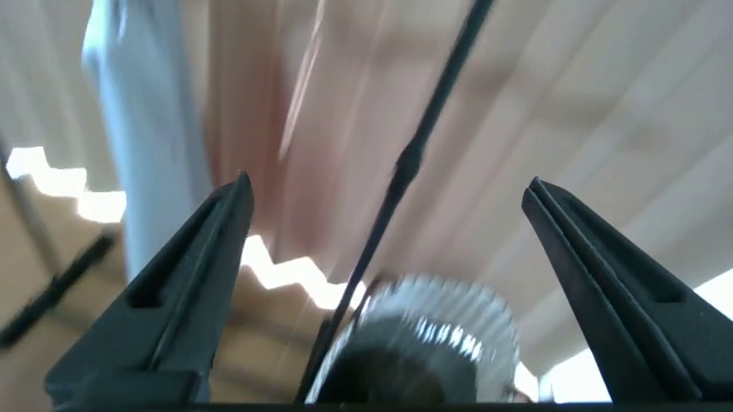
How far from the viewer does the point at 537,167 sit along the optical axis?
86.0cm

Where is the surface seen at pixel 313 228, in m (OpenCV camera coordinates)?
(-0.167, 0.064, 1.133)

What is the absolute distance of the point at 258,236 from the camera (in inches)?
48.24

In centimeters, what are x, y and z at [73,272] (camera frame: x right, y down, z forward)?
(-82.2, 18.3, 101.2)

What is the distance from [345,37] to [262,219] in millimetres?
633

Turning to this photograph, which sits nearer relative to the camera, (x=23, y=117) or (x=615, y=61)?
(x=615, y=61)

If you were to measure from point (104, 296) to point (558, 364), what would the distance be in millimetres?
1351

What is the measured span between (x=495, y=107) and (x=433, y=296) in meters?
0.463

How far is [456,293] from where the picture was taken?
0.922m

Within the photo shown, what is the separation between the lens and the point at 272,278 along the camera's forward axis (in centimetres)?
121.8

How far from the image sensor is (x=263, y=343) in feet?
3.540

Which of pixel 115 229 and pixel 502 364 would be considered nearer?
pixel 502 364

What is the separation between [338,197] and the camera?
1021 mm

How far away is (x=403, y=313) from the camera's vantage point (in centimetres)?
95.6

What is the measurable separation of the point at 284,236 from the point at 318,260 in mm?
143

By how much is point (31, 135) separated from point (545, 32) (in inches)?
51.59

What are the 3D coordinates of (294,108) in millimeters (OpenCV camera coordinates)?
(-170, -231, 858)

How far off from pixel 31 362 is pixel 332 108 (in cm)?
93.4

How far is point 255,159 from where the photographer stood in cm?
98.7

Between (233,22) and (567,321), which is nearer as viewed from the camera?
(233,22)

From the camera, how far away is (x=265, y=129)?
3.005 ft
